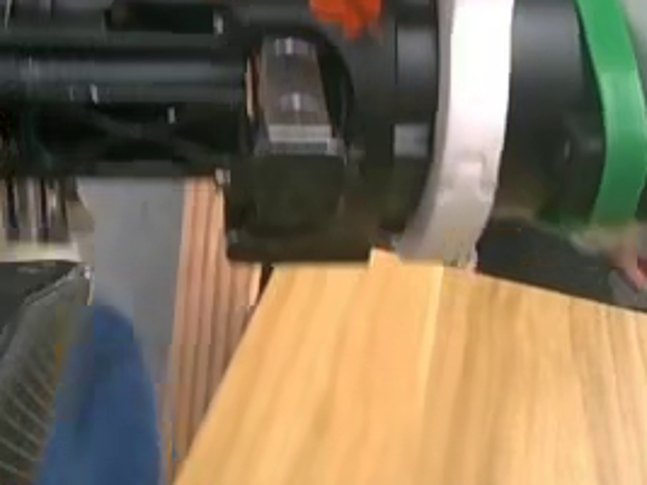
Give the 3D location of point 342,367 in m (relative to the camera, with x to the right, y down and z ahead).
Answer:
(0.009, 0.064, 0.485)

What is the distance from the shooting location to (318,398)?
46.3cm

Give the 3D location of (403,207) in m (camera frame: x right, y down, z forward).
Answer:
(0.014, -0.006, 0.170)

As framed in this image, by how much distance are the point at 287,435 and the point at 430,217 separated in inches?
11.40

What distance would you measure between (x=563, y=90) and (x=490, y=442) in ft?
1.072

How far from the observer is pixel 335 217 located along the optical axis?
16.4 cm

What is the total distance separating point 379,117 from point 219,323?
392 millimetres

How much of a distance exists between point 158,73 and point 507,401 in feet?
1.224

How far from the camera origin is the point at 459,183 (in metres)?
0.164

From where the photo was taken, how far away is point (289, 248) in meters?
0.168

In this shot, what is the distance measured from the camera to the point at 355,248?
0.570 ft

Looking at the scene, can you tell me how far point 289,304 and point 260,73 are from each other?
0.369 metres

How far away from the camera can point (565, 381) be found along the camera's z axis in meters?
0.517

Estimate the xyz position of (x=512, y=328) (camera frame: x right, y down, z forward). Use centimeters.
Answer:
(10.8, 5.0, 54.6)

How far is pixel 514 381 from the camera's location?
1.665 feet

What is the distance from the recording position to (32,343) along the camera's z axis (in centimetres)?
8.0

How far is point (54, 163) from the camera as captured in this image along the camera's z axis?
160 millimetres
